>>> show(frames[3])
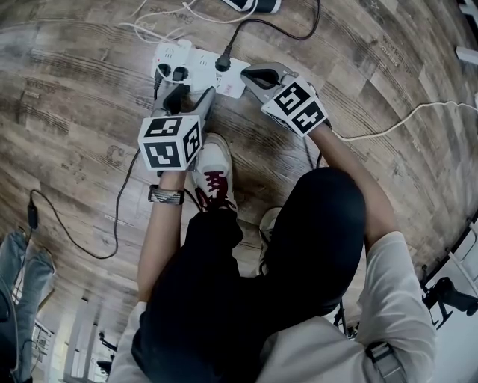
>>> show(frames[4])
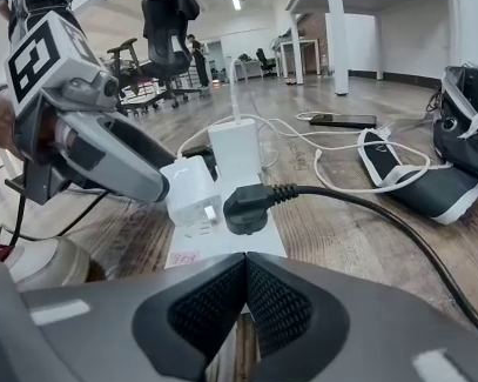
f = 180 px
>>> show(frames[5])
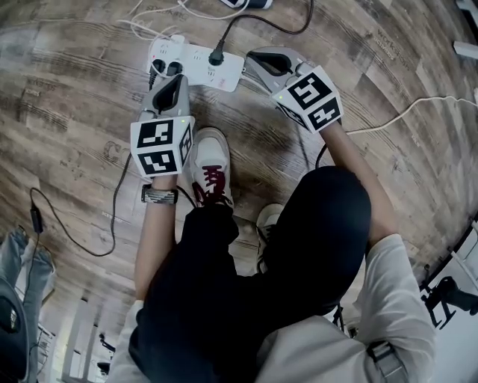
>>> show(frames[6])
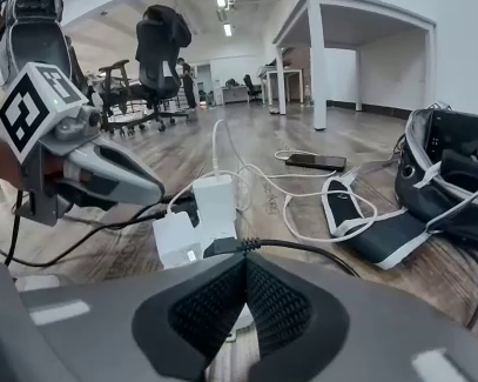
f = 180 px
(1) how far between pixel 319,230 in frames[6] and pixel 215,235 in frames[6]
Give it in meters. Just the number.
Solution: 0.154
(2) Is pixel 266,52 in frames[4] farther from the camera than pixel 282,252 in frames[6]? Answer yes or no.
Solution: yes
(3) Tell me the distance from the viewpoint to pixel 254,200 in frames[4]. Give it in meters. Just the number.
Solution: 0.129
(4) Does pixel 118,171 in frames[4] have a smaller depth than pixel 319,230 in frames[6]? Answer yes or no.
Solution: yes
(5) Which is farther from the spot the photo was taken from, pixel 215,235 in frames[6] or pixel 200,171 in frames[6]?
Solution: pixel 200,171 in frames[6]
